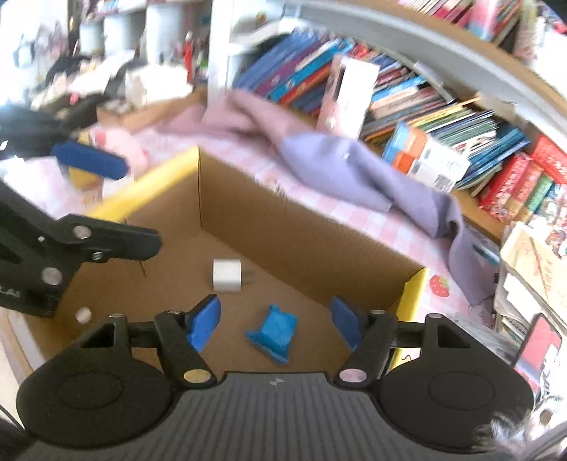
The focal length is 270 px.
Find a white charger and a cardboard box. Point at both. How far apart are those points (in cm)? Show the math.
White charger: pixel (228, 276), depth ≈ 25.8 cm
Cardboard box: pixel (284, 227), depth ≈ 23.7 cm
Difference in the image plane ≈ 7.2 cm
Depth difference = 25.8 − 23.7 = 2.1 cm
Straight-line distance = √(difference in the image plane² + depth difference²) = √(7.2² + 2.1²) = 7.5 cm
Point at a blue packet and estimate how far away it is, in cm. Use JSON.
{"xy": [275, 333], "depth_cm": 22.9}
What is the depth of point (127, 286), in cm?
25.2
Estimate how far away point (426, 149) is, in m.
0.38
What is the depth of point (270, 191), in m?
0.22
